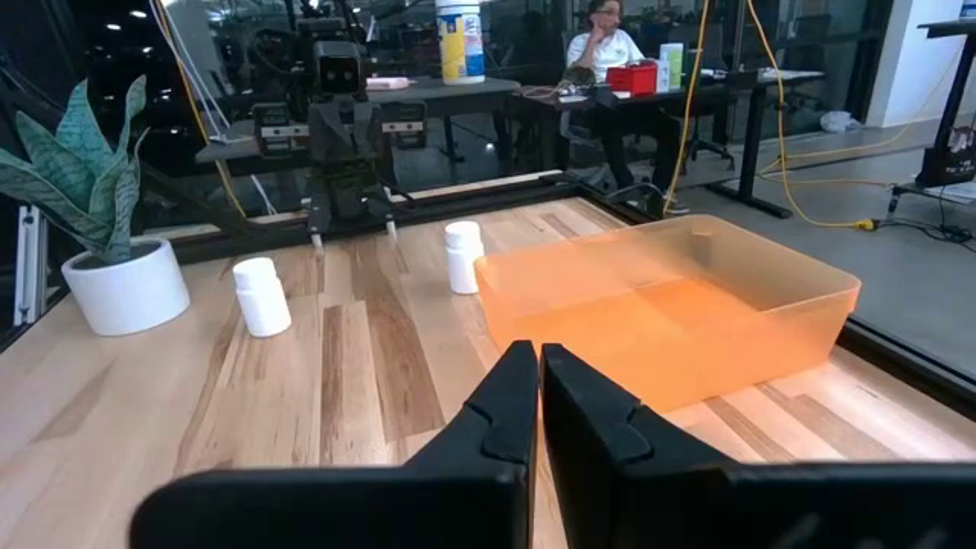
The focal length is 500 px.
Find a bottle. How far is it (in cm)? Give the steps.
Position in the image: (263, 302)
Edge pixels: (251, 260), (271, 334)
Span in pixels = sqrt((271 - 251)^2 + (334 - 260)^2) = 77 px
Physical span ≈ 7.5 cm
Depth = focal length * physical span / span in pixels = 500 * 7.5 / 77 = 48.7 cm
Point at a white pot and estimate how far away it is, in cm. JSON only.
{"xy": [130, 295], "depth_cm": 50.0}
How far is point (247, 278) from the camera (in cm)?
46.6
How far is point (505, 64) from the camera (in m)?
3.40
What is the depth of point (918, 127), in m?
4.35
